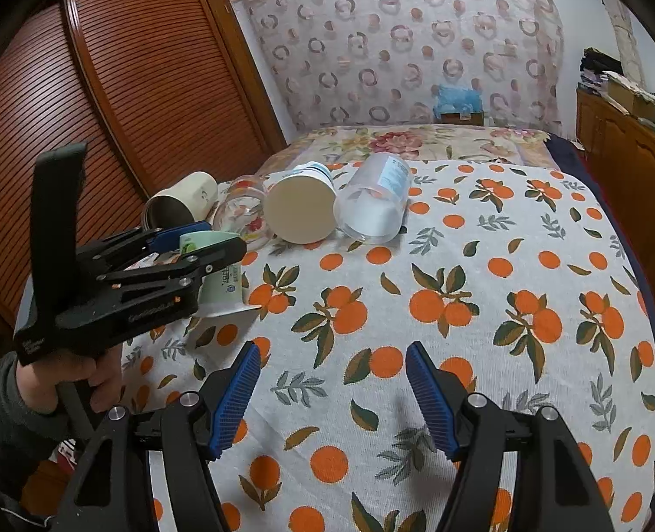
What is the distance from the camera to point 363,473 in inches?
4.28

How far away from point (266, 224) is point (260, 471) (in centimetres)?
25.9

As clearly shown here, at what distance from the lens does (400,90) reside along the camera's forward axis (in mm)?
1649

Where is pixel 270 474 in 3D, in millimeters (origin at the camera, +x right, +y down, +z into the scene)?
(-35, 121, 119)

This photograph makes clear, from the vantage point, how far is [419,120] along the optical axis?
1.774 meters

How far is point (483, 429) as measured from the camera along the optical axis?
0.057m

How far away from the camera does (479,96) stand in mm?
1370

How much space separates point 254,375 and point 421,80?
2.135 metres

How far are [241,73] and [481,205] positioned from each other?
4.614 ft

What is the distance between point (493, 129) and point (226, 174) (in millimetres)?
1321

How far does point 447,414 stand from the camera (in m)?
0.068

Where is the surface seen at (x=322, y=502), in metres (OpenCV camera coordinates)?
(-0.004, 0.125, 0.101)

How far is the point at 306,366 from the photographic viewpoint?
0.167m

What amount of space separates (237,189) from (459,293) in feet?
0.777

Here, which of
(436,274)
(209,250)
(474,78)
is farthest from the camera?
(474,78)

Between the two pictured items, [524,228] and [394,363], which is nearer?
[394,363]

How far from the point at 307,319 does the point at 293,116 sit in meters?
2.395

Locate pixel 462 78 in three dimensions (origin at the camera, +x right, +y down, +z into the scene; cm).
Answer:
(94.9, -136.3, 137.8)

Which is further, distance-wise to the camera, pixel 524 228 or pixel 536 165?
pixel 536 165

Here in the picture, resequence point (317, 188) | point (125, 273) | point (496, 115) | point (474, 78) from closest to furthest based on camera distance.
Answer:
1. point (125, 273)
2. point (317, 188)
3. point (474, 78)
4. point (496, 115)

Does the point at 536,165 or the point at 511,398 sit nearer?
the point at 511,398

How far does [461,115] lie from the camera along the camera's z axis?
1441mm

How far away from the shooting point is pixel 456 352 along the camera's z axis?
143 millimetres
